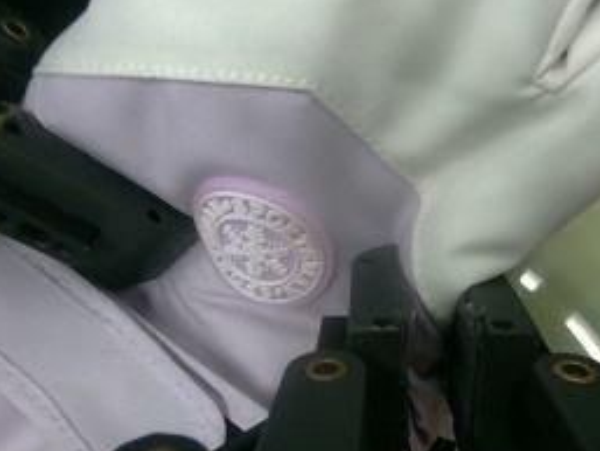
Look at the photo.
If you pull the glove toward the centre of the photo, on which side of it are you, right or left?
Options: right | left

left

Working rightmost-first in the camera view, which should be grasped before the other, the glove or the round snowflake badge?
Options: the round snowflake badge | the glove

the glove

